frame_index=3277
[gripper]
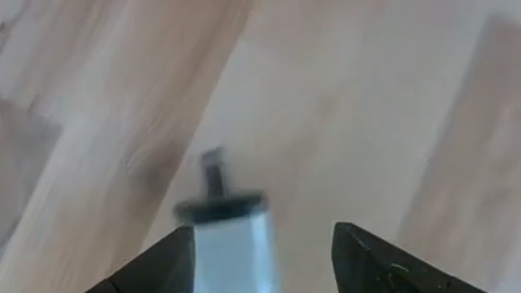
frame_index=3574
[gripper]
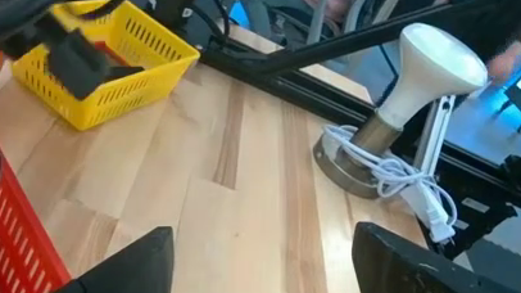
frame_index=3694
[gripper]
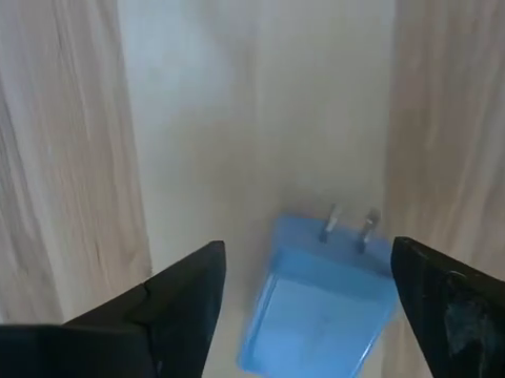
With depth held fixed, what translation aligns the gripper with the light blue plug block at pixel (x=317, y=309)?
Move 0.1 inches right and 0.7 inches down to align with the light blue plug block at pixel (x=317, y=309).
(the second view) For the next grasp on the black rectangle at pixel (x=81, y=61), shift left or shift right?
Confirmed: left.
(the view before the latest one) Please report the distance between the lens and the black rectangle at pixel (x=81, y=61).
9.5 inches or so.
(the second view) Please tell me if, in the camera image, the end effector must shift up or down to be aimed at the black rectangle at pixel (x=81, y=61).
Move the hand up.
